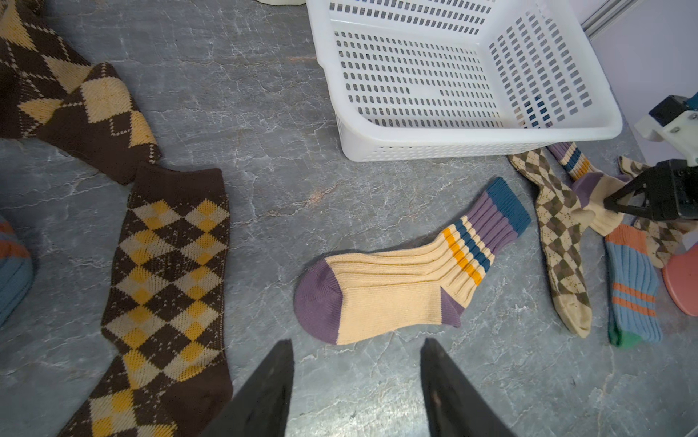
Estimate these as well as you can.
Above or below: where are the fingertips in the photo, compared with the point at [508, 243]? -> below
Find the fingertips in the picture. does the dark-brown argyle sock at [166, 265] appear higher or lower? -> higher
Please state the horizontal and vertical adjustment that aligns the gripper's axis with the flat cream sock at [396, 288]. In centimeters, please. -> right by 5 centimeters and down by 9 centimeters
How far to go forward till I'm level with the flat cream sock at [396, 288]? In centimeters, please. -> around 13 centimeters
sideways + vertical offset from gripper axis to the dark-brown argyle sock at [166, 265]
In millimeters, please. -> left by 148 millimeters and down by 34 millimeters
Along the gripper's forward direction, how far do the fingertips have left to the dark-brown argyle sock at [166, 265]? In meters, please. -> around 0.10 meters
